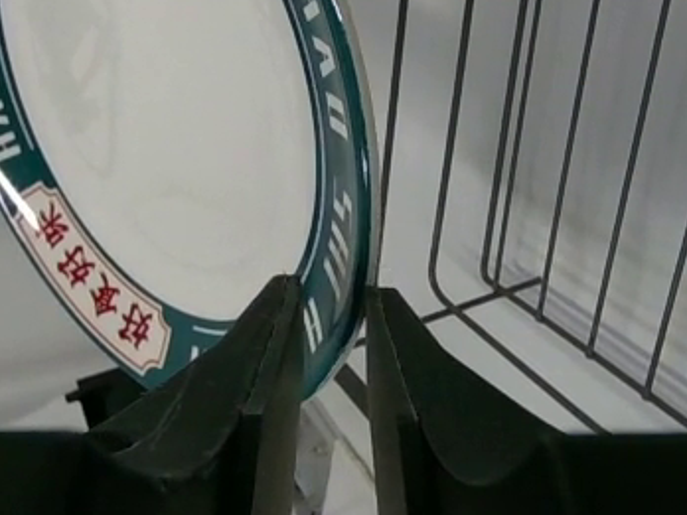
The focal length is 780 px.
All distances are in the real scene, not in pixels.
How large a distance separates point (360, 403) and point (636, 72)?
1.083 feet

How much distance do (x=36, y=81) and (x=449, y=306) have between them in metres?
0.270

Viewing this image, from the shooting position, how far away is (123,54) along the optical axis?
0.639ft

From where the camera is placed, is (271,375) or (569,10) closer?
(271,375)

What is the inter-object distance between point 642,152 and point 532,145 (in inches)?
2.62

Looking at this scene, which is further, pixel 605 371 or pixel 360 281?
pixel 605 371

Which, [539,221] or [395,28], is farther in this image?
[395,28]

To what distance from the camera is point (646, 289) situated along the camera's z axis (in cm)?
31.5

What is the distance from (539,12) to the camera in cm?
34.1

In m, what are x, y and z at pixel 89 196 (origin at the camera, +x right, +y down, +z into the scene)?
(-0.077, -0.019, 0.235)

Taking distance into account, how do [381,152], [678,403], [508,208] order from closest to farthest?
[678,403] < [508,208] < [381,152]

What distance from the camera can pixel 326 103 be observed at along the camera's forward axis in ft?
0.458

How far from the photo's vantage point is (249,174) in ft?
0.582

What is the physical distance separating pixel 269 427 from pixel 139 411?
15 millimetres

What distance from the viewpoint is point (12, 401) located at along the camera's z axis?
3.293 ft

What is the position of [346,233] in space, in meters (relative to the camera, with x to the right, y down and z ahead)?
(0.001, -0.005, 0.147)

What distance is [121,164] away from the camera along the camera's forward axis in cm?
21.7

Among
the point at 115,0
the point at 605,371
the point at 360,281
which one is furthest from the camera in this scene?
the point at 605,371

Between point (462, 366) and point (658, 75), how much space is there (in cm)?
23.2

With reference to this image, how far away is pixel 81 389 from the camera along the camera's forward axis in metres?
0.614

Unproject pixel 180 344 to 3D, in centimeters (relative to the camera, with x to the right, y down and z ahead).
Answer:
(-4.6, 2.4, 22.3)

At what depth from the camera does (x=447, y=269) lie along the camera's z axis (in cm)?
44.2

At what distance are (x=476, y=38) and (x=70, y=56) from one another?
9.10 inches
